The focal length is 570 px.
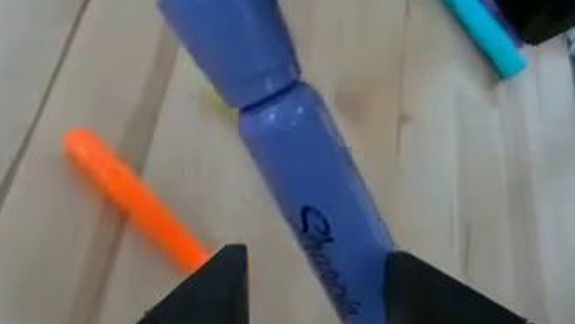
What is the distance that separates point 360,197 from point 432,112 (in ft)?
0.857

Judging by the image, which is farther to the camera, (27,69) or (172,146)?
(172,146)

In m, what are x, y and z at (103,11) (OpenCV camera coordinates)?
(-0.081, -0.066, 0.251)

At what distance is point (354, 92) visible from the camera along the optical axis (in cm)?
32.2

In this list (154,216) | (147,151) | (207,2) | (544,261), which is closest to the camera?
(207,2)

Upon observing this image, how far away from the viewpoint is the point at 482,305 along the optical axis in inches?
3.18

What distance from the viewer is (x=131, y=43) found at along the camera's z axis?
0.252 m

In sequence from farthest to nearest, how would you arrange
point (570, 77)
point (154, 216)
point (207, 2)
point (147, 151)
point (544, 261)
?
1. point (570, 77)
2. point (544, 261)
3. point (147, 151)
4. point (154, 216)
5. point (207, 2)

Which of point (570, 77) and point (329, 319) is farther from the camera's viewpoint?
point (570, 77)

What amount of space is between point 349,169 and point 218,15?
0.116 ft

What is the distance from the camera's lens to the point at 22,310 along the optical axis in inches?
7.28

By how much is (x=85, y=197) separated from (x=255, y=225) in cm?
7.3

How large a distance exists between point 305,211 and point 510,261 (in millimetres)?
270

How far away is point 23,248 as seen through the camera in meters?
0.193

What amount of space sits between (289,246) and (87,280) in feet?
0.295

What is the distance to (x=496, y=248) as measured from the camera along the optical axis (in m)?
0.335

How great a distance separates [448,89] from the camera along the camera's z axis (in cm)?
37.2

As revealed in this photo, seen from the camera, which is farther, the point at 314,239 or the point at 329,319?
the point at 329,319

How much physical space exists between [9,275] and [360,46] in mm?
230

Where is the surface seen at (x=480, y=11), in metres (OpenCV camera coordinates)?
(0.134, -0.105, 0.405)

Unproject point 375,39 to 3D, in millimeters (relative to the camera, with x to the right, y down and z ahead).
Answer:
(53, -74, 352)

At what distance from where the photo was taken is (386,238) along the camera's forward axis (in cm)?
11.0

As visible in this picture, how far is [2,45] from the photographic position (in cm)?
21.9
